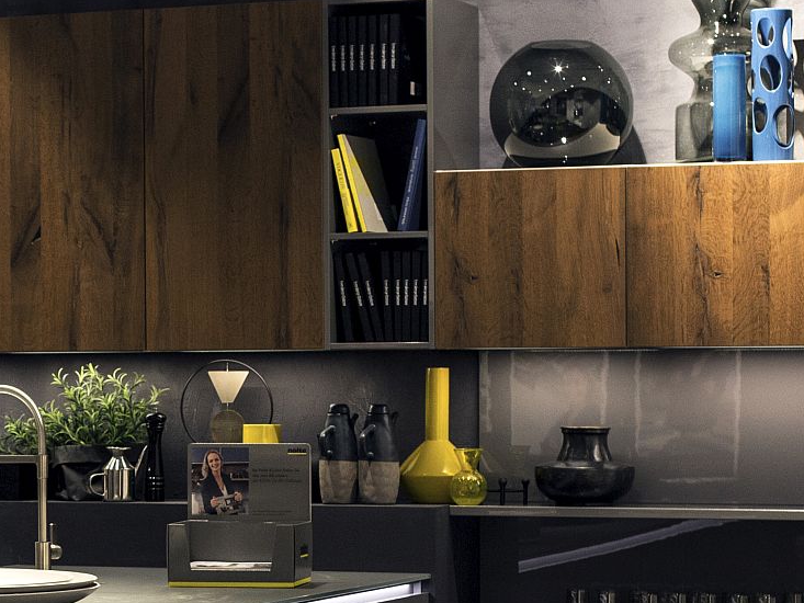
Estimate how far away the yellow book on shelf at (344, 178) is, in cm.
622.7
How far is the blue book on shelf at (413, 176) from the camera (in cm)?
618.9
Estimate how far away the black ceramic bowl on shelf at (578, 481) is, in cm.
611.7
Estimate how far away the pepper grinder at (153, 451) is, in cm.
648.0
